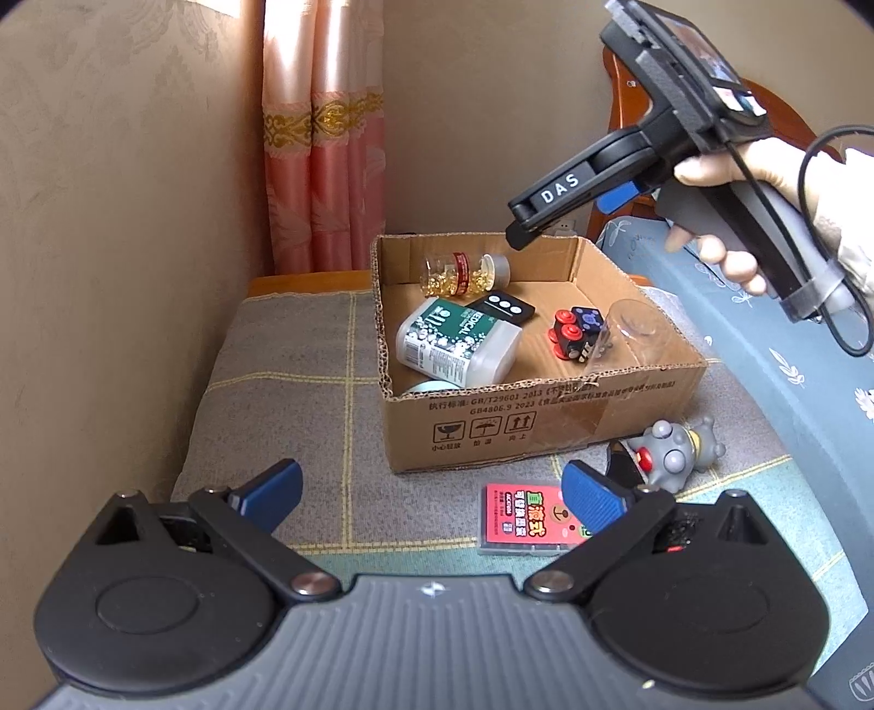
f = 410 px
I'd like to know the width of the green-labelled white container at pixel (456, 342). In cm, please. 8.9
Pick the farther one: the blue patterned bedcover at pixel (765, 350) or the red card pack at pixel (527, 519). blue patterned bedcover
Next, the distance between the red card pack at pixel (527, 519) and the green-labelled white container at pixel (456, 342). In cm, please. 13.5
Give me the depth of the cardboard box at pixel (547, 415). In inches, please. 10.3
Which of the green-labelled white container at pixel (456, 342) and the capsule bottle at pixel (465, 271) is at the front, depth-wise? green-labelled white container
